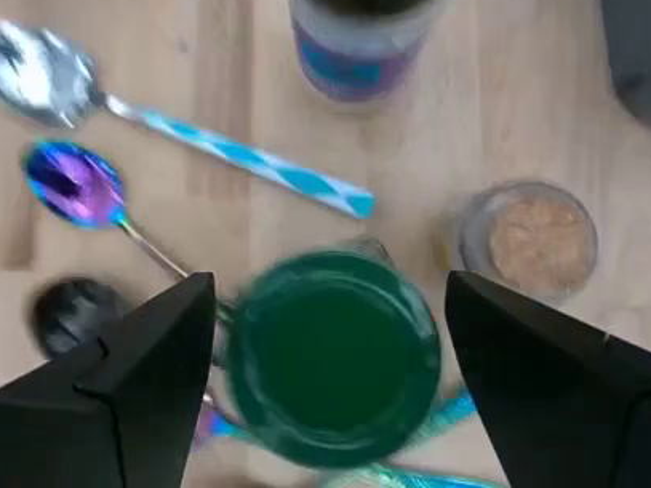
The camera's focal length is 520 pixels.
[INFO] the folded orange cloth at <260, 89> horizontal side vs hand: not in view
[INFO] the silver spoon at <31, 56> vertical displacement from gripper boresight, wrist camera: up by 1.5 inches
